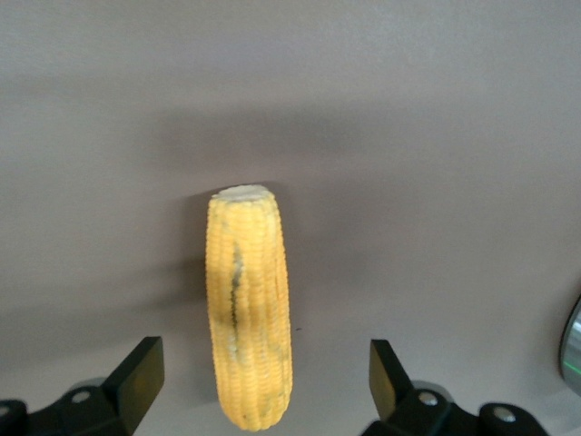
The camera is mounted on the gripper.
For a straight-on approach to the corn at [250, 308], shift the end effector 1.2 cm to the left and 0.8 cm up.
